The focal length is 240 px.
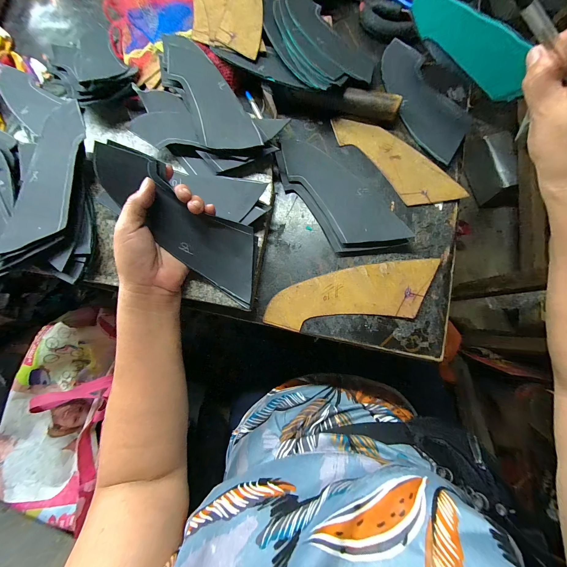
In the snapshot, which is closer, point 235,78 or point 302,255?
point 302,255

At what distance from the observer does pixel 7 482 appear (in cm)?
42.3

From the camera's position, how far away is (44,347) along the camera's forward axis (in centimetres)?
43.2

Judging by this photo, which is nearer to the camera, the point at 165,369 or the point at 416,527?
the point at 416,527

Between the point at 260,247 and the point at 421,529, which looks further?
the point at 260,247

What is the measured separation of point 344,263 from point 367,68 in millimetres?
251

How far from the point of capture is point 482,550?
0.152 m

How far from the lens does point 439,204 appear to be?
0.287m

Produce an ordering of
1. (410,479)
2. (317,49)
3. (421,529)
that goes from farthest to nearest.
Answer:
1. (317,49)
2. (410,479)
3. (421,529)

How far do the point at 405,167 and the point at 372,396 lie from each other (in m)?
0.315

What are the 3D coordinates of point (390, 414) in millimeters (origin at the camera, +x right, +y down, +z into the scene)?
(144, 176, 321)

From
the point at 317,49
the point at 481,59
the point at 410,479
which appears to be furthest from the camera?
the point at 317,49

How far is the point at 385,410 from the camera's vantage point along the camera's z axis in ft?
1.054

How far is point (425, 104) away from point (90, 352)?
26.54 inches

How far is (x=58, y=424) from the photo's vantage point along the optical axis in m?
0.438

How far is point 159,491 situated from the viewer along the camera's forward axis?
0.795 ft

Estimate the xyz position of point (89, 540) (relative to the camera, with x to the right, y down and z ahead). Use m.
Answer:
(-0.162, 0.215, 0.199)

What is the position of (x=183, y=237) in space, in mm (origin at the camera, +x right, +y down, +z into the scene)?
(-110, -51, 263)

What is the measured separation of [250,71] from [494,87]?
10.88 inches

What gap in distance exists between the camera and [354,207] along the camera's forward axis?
298 mm

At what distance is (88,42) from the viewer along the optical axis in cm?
39.8

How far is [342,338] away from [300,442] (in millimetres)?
137

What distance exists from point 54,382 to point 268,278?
0.494 metres
